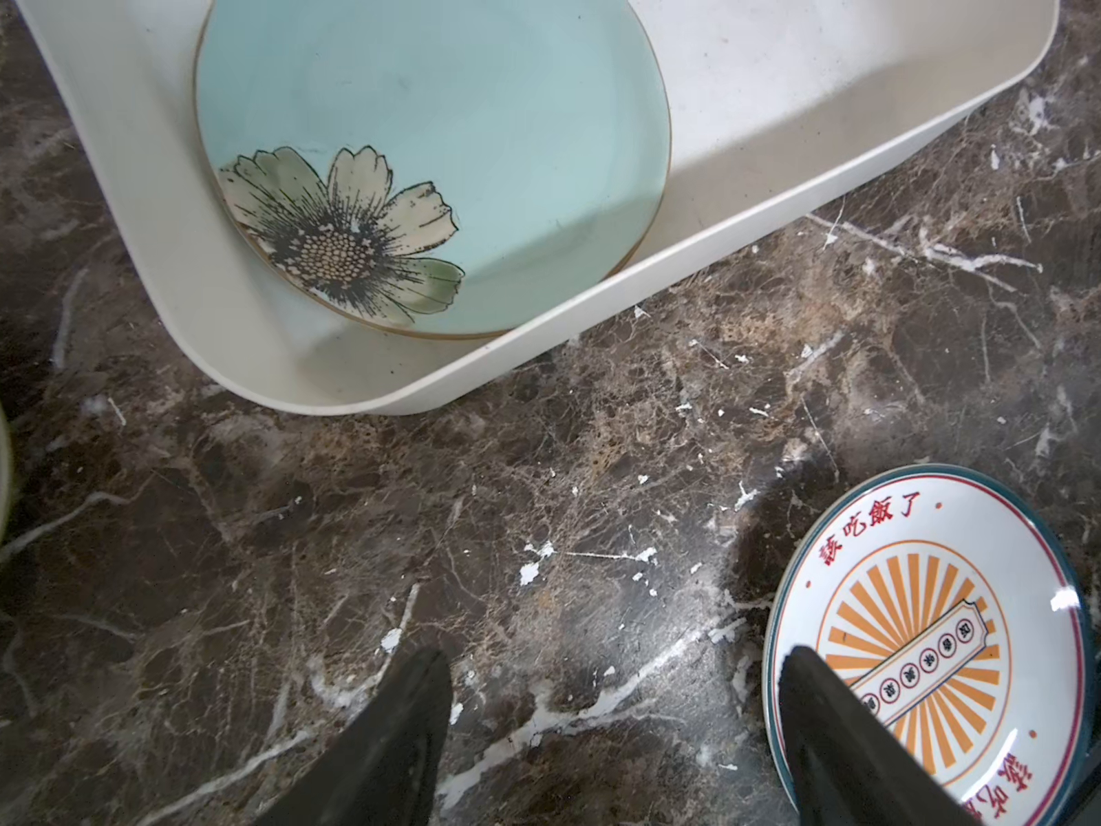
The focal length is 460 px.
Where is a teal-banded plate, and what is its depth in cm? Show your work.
Position in the image: (437, 147)
Opposite edges: (212, 168), (667, 168)
Span in the image = 667 − 212 = 455 px
Real span ≈ 18.5 cm
Distance = focal length × real span / span in the image = 460 × 18.5 / 455 = 18.7 cm
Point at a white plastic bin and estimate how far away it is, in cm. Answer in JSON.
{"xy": [814, 90], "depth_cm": 26.0}
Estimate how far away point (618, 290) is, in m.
0.161
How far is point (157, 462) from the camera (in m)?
0.195
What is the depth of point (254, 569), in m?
0.197
